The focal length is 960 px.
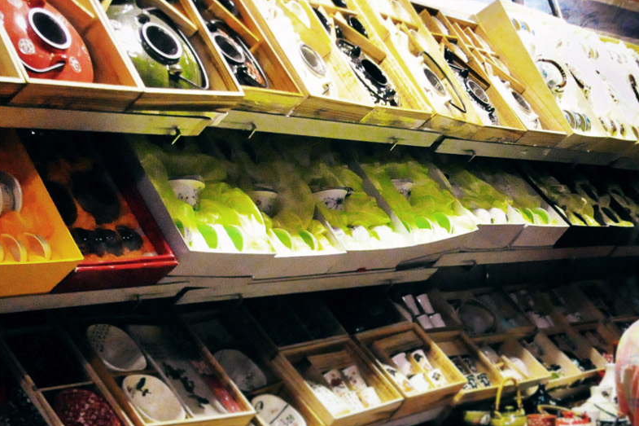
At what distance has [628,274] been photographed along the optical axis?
5.07 meters

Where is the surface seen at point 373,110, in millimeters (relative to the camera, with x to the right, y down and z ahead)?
(142, -271, 2527)

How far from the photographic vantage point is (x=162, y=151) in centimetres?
234

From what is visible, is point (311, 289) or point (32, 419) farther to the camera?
point (311, 289)

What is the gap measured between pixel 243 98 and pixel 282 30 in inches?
22.6

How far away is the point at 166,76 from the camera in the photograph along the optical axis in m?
2.07

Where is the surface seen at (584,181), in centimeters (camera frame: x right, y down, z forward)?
(112, -13, 401)

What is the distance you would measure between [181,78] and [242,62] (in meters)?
0.24

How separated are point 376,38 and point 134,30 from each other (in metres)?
1.03

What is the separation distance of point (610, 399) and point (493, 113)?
1.08m

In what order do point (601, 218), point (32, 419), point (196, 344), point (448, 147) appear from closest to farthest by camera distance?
point (32, 419) → point (196, 344) → point (448, 147) → point (601, 218)

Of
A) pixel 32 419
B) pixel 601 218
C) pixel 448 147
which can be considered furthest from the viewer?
pixel 601 218

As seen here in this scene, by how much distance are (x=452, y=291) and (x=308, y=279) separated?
146 cm

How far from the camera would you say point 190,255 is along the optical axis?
6.80ft

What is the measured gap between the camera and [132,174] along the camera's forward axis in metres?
2.20

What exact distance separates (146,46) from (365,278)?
101cm

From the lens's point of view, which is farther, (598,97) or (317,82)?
(598,97)

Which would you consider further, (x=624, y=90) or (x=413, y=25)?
(x=624, y=90)

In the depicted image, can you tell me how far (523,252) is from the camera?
3.45 metres

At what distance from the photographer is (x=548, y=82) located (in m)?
3.53

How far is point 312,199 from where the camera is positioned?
2.63 m

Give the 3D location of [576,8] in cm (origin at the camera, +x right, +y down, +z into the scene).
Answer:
(138, -110, 508)

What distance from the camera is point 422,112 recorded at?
268 centimetres
